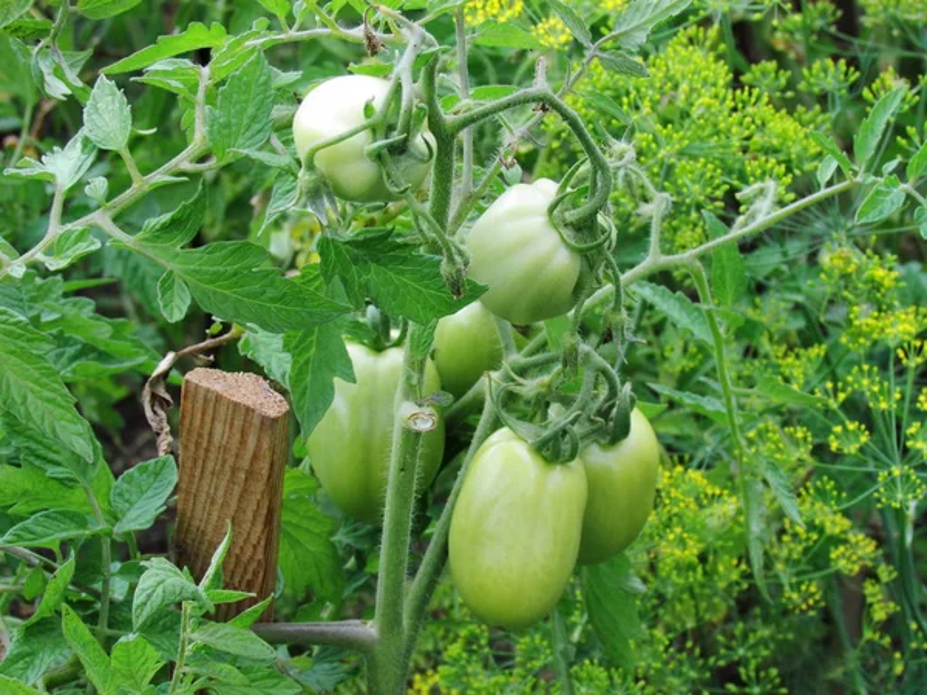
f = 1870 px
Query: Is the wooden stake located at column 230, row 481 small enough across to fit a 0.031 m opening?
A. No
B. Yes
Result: A
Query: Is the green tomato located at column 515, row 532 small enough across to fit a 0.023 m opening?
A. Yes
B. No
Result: B
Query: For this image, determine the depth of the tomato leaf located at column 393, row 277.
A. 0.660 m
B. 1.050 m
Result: A
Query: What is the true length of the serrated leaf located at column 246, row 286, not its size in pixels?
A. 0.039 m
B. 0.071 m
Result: B
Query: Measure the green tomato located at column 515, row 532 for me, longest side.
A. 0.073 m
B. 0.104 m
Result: A
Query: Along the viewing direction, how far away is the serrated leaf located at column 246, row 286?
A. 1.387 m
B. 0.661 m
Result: B
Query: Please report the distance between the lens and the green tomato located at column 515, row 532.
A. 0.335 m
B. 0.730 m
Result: B
